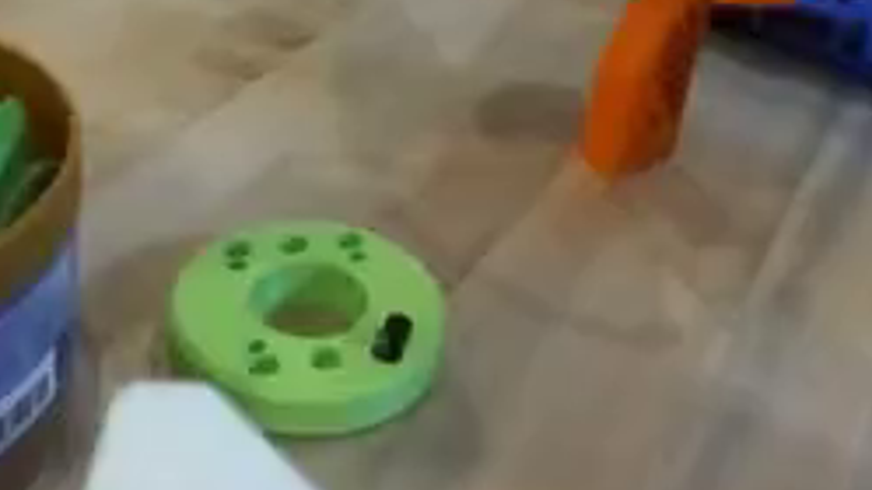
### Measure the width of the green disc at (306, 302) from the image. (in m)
0.084m

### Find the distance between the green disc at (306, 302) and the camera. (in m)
0.425m

